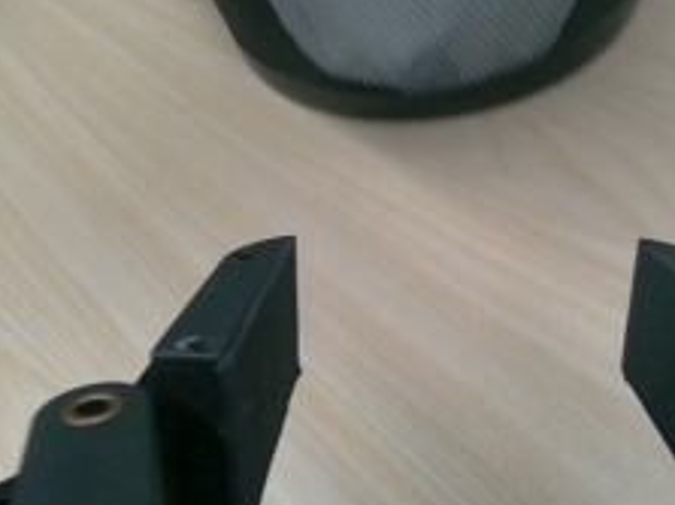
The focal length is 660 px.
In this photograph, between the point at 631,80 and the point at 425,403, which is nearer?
the point at 425,403

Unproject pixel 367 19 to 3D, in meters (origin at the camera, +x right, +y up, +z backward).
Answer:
(0.010, 0.076, -0.212)

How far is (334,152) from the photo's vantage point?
0.25 metres

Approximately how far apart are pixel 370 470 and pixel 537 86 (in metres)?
0.15

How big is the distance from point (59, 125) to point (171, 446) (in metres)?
0.25

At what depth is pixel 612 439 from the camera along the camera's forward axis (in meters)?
0.17

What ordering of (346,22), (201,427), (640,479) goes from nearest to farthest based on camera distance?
1. (201,427)
2. (640,479)
3. (346,22)

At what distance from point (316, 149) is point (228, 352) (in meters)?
0.18

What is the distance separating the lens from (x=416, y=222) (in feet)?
0.72

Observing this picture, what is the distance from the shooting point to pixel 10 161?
0.928 feet

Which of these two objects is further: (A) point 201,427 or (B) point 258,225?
(B) point 258,225

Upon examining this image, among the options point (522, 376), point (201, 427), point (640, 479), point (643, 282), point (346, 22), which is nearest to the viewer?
point (201, 427)

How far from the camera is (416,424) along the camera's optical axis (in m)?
0.18

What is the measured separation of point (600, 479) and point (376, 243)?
98mm

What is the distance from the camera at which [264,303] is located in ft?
0.28

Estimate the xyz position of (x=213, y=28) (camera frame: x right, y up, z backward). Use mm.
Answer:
(-57, 104, -309)

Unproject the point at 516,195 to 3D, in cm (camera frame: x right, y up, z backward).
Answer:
(6.0, 1.9, -21.7)

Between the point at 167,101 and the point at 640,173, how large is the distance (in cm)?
19.1

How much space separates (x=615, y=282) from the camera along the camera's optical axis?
19.0 cm

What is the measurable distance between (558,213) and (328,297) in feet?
0.26

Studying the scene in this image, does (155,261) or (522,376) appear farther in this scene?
(155,261)

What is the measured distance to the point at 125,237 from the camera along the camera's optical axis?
0.800 ft

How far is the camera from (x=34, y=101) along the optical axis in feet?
1.00
